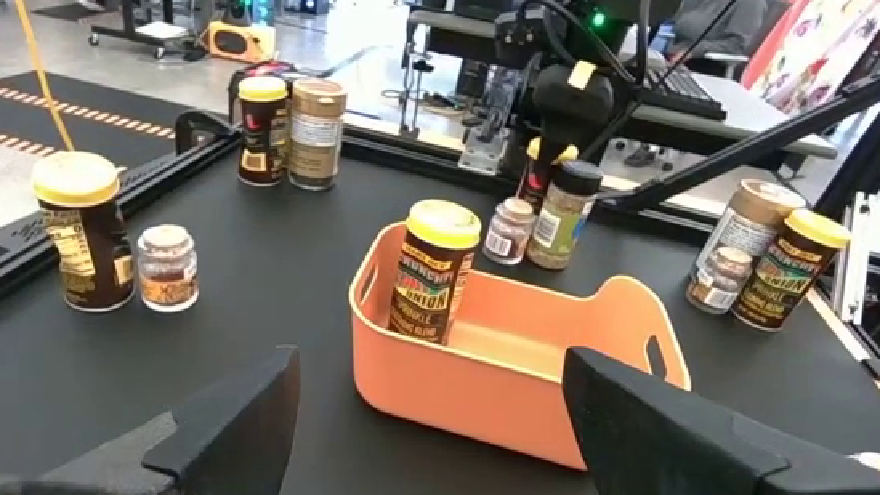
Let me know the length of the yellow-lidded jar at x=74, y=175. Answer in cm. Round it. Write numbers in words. Eleven centimetres.
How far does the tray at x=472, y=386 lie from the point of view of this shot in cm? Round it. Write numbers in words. Thirty centimetres.
